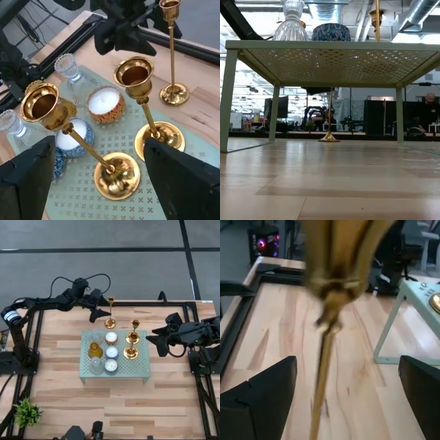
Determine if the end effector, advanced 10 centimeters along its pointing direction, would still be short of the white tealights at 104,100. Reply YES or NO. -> YES
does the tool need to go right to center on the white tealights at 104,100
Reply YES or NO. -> YES
